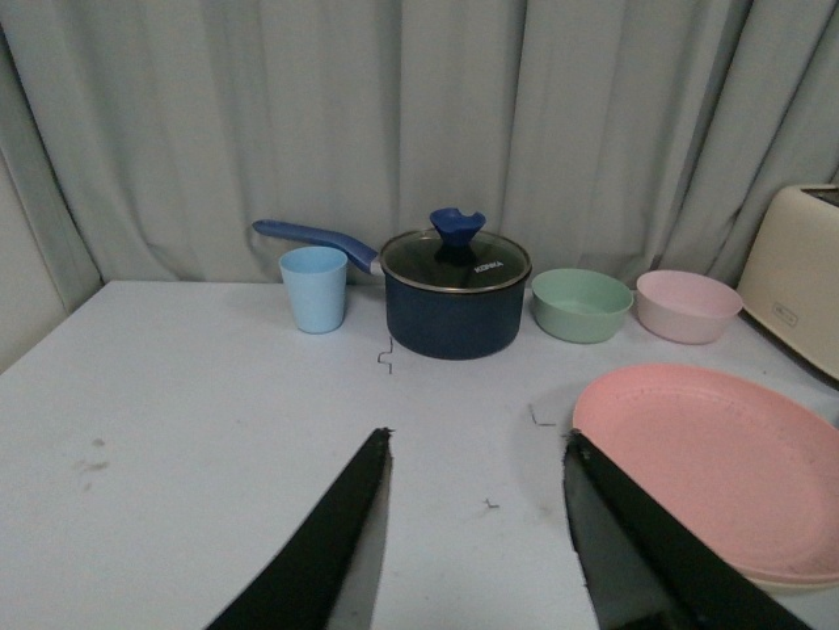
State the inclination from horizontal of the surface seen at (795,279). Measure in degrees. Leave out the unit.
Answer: 89
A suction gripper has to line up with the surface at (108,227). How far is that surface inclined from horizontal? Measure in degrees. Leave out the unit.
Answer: 77
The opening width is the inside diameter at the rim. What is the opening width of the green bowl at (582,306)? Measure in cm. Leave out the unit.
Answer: 11.6
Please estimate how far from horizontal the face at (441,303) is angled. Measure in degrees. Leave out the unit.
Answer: 83
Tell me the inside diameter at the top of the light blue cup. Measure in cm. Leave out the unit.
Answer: 6.8
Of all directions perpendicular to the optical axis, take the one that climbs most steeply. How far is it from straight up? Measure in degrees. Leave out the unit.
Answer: 29
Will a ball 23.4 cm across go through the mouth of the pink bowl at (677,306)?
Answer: no
